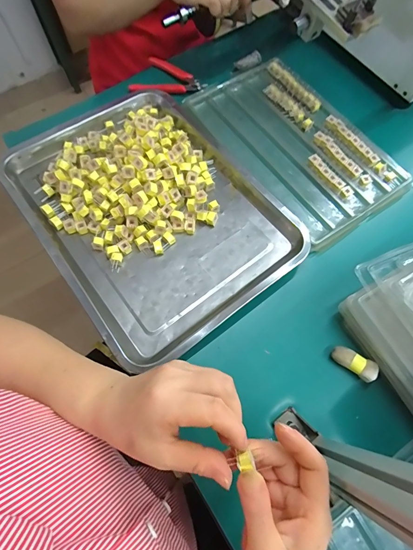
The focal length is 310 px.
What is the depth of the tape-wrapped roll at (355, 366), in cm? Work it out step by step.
Edges: (334, 348), (377, 377)
Physical size across the line of sight: about 6.1 cm
Size in pixels = sqrt((377 - 334)^2 + (377 - 348)^2) = 52 px
Distance from the camera = focal length * physical size / size in pixels = 310 * 6.1 / 52 = 36.4 cm
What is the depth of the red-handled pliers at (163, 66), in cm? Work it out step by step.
Edges: (129, 84), (201, 89)
Physical size across the line of sight: about 12.4 cm
Size in pixels = sqrt((201 - 129)^2 + (89 - 84)^2) = 72 px
Distance from the camera = focal length * physical size / size in pixels = 310 * 12.4 / 72 = 53.4 cm
